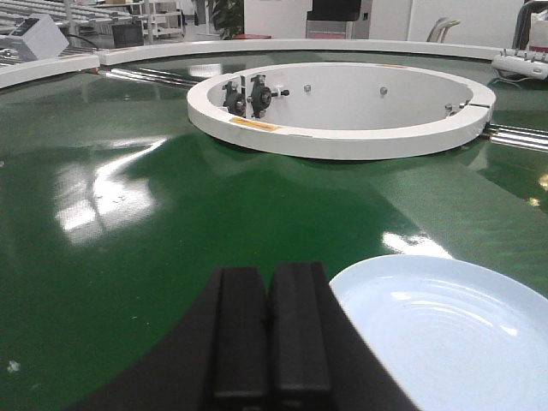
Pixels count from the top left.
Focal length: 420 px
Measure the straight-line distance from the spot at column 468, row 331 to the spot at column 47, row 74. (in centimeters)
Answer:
114.9 cm.
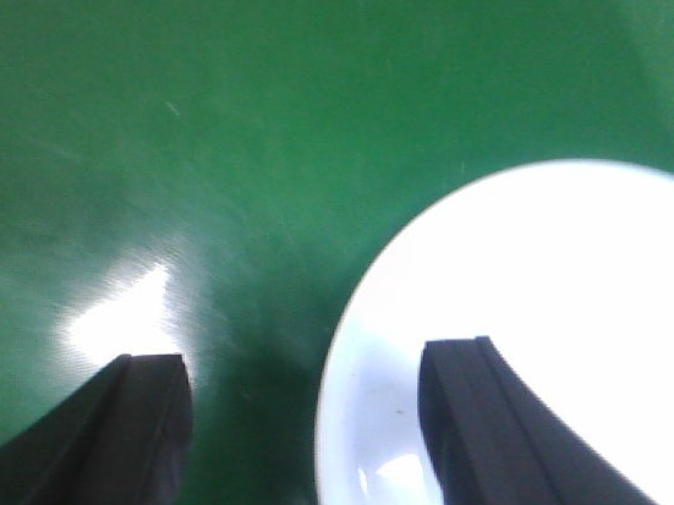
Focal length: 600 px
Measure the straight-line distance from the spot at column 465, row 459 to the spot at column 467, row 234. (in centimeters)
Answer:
14.0 cm.
